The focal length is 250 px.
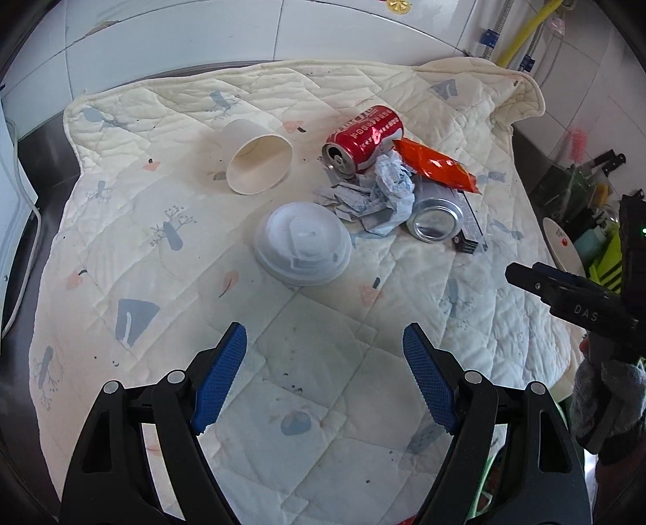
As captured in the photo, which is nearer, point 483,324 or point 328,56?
point 483,324

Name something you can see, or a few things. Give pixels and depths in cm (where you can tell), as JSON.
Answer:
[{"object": "red can", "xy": [363, 139], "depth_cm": 26.2}, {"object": "green dish rack", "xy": [606, 262]}, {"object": "white plastic lid", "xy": [302, 248], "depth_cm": 21.6}, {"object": "cream quilted cloth", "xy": [161, 226], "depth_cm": 21.5}]

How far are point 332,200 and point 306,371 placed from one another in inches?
6.96

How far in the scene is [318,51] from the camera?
0.271 m

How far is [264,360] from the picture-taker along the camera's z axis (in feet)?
0.571

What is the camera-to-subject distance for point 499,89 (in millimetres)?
244

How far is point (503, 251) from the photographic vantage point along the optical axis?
30.2cm

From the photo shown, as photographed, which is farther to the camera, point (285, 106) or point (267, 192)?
point (285, 106)

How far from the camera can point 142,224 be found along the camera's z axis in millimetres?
212

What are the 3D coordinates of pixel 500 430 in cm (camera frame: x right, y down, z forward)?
(18.3, 17.4, 16.3)

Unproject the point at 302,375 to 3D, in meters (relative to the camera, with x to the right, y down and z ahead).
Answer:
(-0.016, 0.085, 0.174)

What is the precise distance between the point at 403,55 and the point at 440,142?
174 millimetres

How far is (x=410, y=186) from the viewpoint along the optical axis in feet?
0.743

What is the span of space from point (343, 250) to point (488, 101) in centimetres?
34.0

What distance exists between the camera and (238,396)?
15.5 centimetres

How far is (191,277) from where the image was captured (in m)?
0.196

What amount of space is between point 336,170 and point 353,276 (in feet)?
0.505

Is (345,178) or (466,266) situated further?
(345,178)
